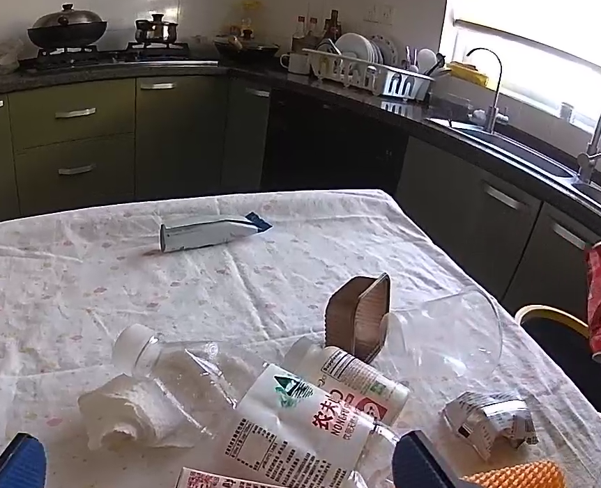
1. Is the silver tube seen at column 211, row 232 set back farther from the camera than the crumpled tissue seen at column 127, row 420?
yep
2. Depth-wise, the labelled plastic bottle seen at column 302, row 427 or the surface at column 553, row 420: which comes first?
the labelled plastic bottle seen at column 302, row 427
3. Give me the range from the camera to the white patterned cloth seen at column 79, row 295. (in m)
0.337m
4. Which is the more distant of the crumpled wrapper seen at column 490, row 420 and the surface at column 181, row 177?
the surface at column 181, row 177
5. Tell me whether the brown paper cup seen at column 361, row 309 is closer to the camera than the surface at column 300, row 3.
yep
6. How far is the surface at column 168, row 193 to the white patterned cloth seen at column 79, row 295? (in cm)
142.1cm
